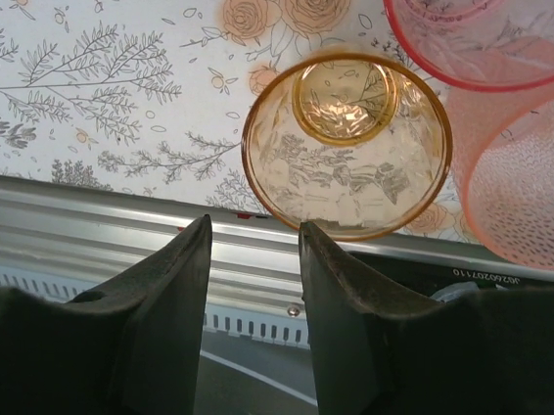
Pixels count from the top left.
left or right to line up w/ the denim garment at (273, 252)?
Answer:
No denim garment in view, so I can't say.
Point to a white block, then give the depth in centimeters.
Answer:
I can't spot any white block.
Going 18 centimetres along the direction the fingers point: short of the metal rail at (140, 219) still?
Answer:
Nope
